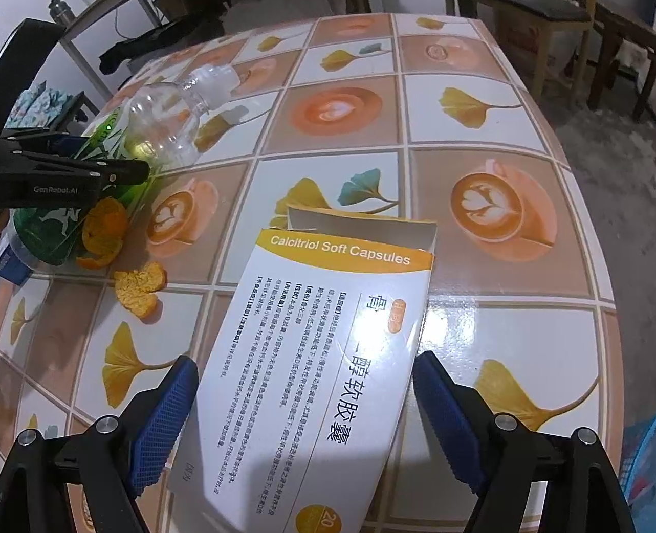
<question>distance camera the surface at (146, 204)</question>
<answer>0.211 m</answer>
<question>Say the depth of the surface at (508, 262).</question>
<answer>0.128 m</answer>
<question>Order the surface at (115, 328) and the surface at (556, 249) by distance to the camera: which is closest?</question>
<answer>the surface at (556, 249)</answer>
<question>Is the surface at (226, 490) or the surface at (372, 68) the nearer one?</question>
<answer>the surface at (226, 490)</answer>
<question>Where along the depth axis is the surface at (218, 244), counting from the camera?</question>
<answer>0.173 m</answer>
